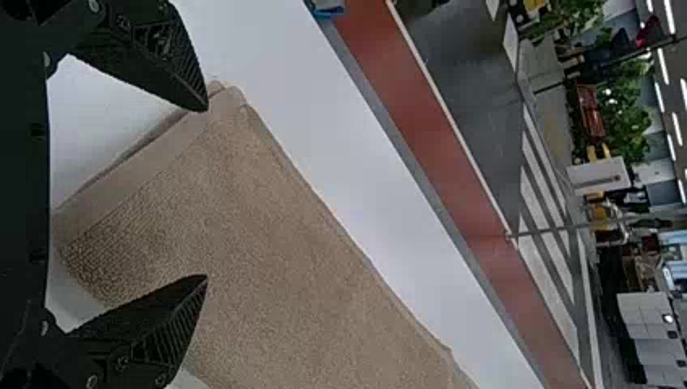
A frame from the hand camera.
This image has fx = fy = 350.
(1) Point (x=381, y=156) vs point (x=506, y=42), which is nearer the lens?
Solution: point (x=381, y=156)
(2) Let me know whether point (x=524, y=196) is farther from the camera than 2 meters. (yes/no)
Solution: yes
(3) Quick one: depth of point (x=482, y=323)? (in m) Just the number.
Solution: 0.53
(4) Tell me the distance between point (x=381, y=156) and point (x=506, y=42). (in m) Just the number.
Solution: 6.69
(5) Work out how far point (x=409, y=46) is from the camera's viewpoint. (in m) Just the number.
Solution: 2.69
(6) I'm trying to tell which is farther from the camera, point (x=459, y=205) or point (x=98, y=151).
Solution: point (x=459, y=205)
